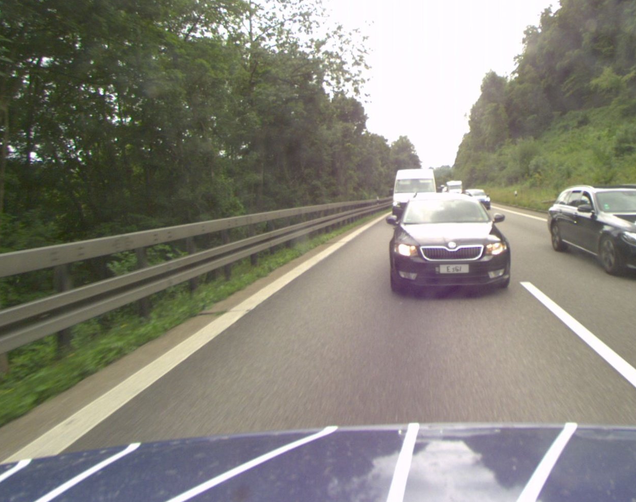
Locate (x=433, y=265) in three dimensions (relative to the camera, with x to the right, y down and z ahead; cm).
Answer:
(158, 20, 606)

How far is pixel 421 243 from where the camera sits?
757 centimetres

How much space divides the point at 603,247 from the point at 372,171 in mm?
58174

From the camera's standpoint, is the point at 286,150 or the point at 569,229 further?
the point at 286,150

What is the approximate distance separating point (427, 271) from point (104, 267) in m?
3.73

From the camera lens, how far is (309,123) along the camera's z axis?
3032cm

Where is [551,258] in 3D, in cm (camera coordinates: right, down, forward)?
(491, 20, 901)

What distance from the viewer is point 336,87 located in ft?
83.2

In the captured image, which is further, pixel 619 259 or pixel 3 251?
pixel 3 251

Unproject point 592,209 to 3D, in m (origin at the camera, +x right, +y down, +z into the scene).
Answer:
(5.85, -0.82, 8.88)

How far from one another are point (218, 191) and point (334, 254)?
662cm

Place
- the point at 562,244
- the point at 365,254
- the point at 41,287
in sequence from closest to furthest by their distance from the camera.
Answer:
the point at 41,287, the point at 562,244, the point at 365,254

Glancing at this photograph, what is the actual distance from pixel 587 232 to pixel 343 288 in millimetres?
4694

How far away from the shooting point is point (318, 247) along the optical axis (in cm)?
1379

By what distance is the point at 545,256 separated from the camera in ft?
30.5

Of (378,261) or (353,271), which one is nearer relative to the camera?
(353,271)

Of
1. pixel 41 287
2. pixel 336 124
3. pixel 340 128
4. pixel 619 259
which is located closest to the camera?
pixel 41 287

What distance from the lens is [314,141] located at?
1220 inches

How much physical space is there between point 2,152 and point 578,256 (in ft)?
37.6

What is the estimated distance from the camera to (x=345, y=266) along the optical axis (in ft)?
33.9

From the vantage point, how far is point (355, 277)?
9.06 m

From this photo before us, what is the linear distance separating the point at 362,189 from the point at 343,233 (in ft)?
121

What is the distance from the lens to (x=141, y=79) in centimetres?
1333
